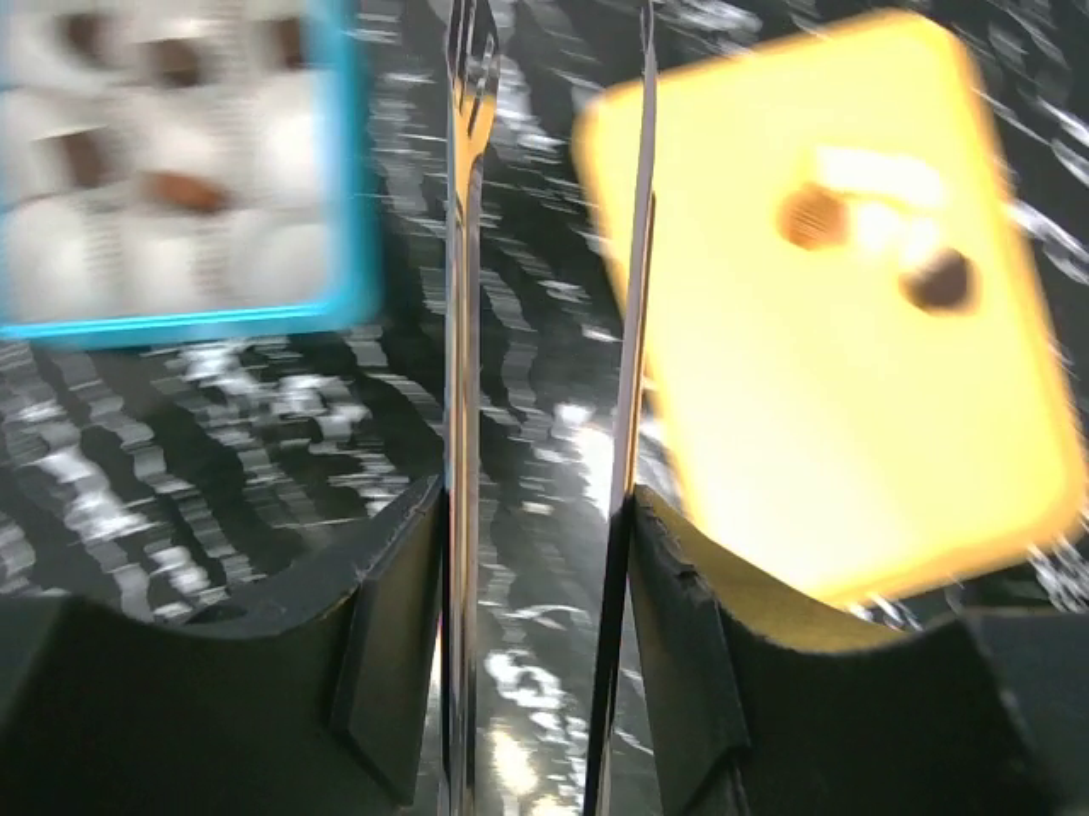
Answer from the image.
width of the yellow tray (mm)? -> The real width of the yellow tray is roughly 229mm.
